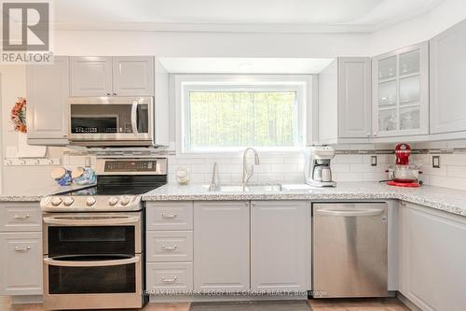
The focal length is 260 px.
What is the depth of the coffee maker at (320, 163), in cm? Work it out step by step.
Opposite edges: (320, 145), (320, 187)
Physical size ≈ 39.4 cm
Size in the image = 187 − 145 = 42 px
Depth = focal length × physical size / size in the image = 260 × 39.4 / 42 = 243.9 cm
